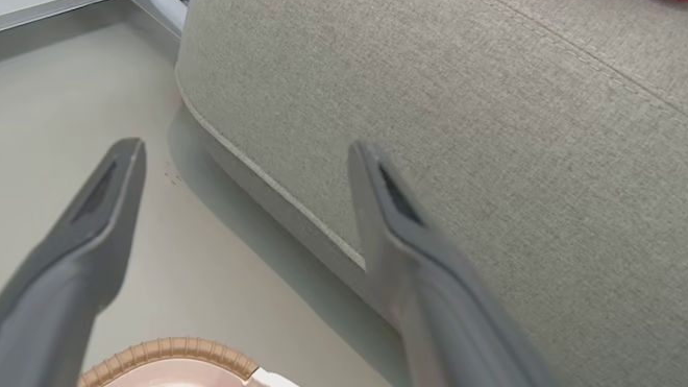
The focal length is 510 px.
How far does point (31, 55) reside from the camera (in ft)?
1.97

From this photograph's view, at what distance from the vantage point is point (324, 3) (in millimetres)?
344

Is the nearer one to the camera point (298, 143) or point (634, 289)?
point (634, 289)

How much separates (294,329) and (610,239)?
29.4 centimetres

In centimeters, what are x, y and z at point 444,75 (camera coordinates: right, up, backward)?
(6.0, 7.2, -32.5)

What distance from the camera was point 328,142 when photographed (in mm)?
385

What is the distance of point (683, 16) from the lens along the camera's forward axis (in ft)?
1.05

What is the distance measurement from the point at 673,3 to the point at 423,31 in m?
0.14

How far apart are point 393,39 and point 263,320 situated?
0.30 m

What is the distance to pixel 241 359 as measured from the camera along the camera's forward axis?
0.31 metres

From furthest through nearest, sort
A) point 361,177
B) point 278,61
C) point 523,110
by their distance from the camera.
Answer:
point 278,61
point 523,110
point 361,177

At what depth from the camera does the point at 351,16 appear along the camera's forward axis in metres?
0.34

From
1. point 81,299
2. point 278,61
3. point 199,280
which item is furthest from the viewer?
point 199,280

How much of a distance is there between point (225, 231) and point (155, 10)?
1.037 ft

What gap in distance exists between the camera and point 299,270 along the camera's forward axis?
0.55 metres

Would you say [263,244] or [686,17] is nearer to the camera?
[686,17]

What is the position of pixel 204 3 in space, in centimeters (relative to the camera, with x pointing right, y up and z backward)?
(-11.5, 16.1, -40.7)

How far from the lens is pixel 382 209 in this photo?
0.10 meters

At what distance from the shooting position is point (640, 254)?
0.31 m

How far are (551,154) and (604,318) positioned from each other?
0.10m

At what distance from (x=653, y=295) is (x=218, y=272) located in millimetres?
355

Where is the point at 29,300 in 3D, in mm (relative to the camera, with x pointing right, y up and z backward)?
(-46, -16, -67)
